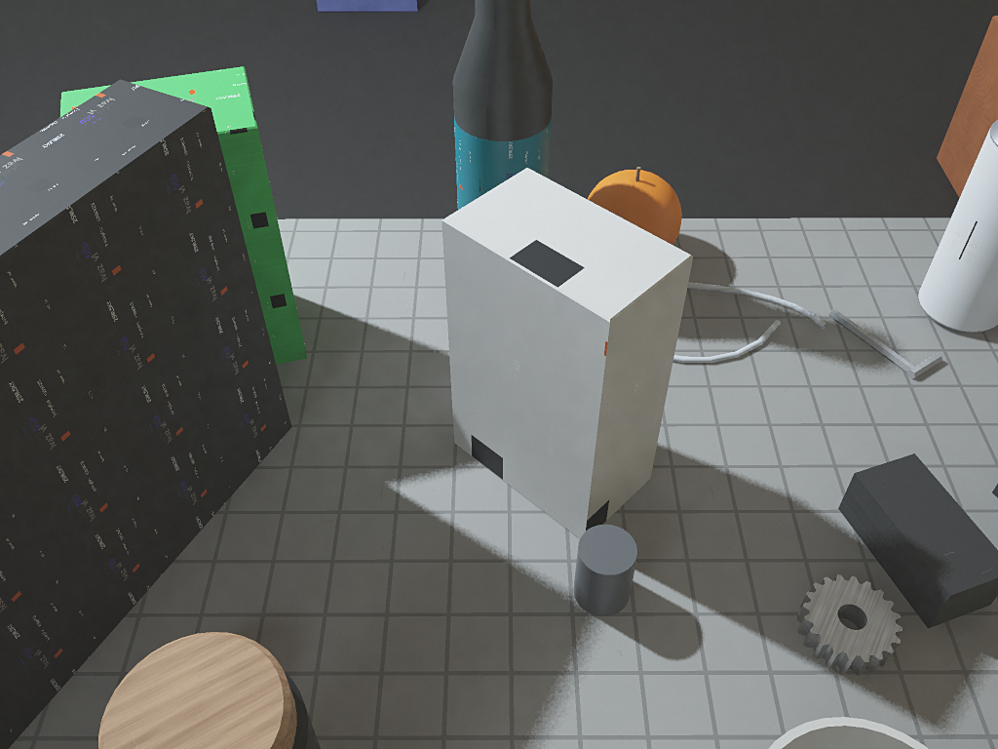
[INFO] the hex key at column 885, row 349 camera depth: 23.0 in
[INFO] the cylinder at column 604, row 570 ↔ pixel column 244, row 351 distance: 8.4 in
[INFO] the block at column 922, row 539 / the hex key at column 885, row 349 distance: 6.5 in
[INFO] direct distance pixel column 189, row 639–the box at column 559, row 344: 7.7 in
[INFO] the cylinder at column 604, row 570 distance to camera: 17.2 in
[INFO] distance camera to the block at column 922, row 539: 18.0 in
